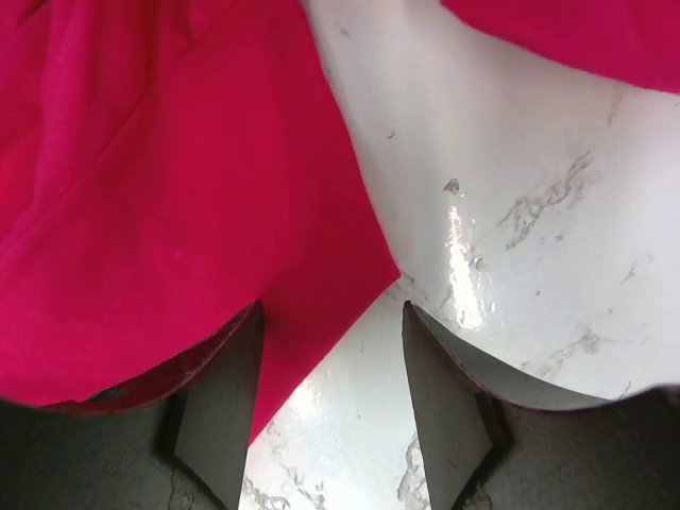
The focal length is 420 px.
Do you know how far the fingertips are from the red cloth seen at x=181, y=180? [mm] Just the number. 73
